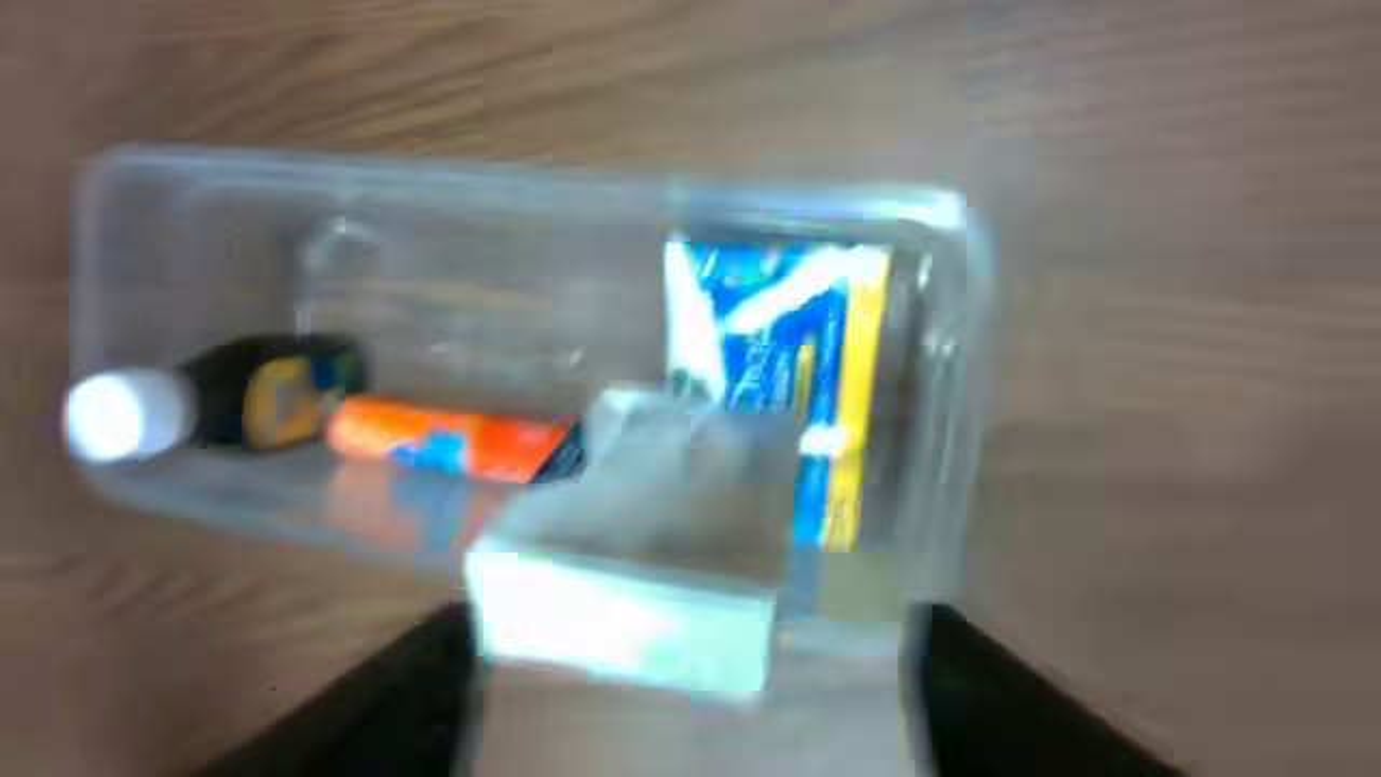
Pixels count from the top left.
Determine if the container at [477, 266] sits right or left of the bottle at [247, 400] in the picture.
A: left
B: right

B

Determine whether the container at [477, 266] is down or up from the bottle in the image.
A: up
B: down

A

